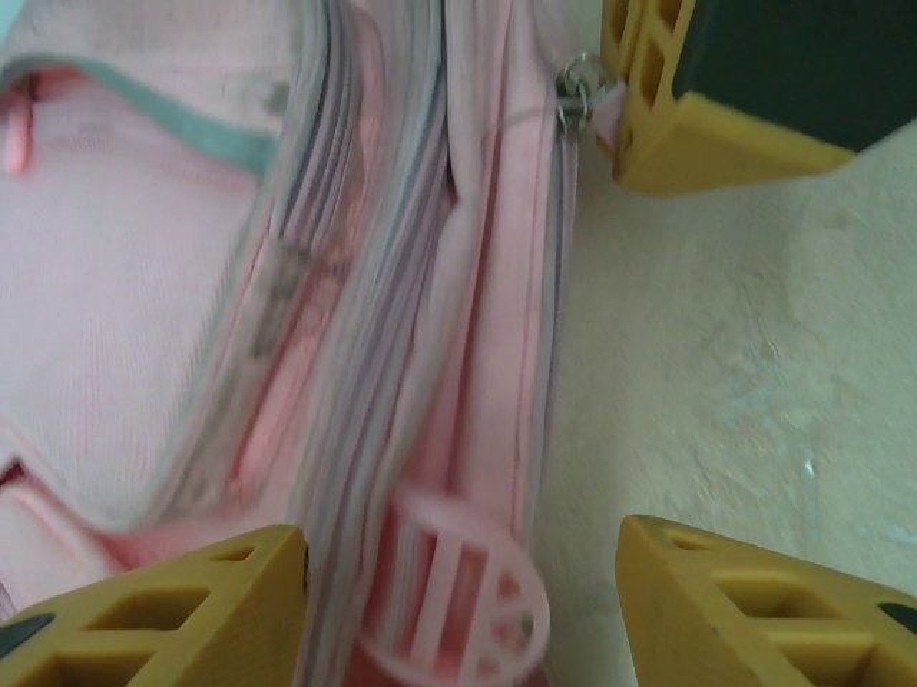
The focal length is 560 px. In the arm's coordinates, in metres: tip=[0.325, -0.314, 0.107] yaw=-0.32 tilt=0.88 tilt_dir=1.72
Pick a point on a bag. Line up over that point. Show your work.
Bag: pixel (304, 201)
Spot straight below the gripper: (488, 540)
Error right in the image ≈ -0.027 m
Error up in the image ≈ 0.065 m
Image right, in the arm's axes = (cos(yaw), sin(yaw)) = (cos(-0.32), sin(-0.32)) = (0.949, -0.315)
Image up, in the arm's axes = (-sin(yaw), cos(yaw)) = (0.315, 0.949)
Move = error right × image right + error up × image up = -0.027 × (0.949, -0.315) + 0.065 × (0.315, 0.949) = (-0.005, 0.070) m
Target = tip + move = (0.325, -0.314) + (-0.005, 0.070) = (0.320, -0.244) m
Distance to move = √((-0.005)² + 0.070²) = 0.070 m
Lined up before the move (within 0.02 m)? 0.070 ≥ 0.02, so no
